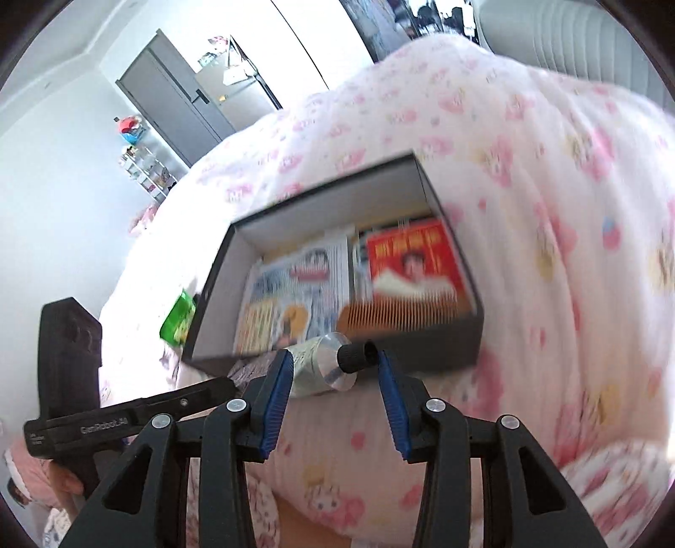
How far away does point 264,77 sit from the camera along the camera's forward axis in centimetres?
133.0

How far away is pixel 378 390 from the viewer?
0.259 metres

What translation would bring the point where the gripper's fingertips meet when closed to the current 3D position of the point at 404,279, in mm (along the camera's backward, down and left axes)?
(-118, -47, -65)

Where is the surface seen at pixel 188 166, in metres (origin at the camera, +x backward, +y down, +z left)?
(-2.301, -1.349, 1.603)

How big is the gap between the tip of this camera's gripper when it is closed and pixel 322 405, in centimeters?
17.5

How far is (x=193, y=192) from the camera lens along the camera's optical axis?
81.0 centimetres

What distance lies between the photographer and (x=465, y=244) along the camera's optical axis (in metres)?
0.281

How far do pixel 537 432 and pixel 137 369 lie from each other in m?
0.703

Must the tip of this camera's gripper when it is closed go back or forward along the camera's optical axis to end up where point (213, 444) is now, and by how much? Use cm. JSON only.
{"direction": "back", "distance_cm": 7.1}

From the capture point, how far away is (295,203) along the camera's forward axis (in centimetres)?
35.4

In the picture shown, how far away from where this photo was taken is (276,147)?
0.731 metres

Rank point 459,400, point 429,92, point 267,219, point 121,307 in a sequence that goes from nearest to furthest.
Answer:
point 459,400 < point 267,219 < point 429,92 < point 121,307

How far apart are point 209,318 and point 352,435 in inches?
8.60

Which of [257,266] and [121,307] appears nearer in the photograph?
[257,266]

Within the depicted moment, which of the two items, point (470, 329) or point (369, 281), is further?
point (369, 281)

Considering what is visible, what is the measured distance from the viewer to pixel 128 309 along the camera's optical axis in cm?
63.7

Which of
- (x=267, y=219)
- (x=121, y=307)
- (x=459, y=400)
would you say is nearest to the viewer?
(x=459, y=400)

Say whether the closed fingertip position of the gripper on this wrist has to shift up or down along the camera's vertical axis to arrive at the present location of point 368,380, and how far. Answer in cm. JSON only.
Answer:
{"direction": "down", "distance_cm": 6.0}

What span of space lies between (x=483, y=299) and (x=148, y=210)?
93.94 inches

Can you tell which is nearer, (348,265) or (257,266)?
(348,265)

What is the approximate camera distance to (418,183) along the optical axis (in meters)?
0.317

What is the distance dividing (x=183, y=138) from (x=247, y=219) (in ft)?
8.624

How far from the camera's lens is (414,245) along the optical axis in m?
0.265

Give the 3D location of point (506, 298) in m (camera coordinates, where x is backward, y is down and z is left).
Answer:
(-0.225, 0.009, -0.174)

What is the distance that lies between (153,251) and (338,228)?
2.603ft

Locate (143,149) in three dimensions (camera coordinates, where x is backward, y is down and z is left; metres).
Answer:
(-1.738, -1.360, 1.858)

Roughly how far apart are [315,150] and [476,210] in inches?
18.27
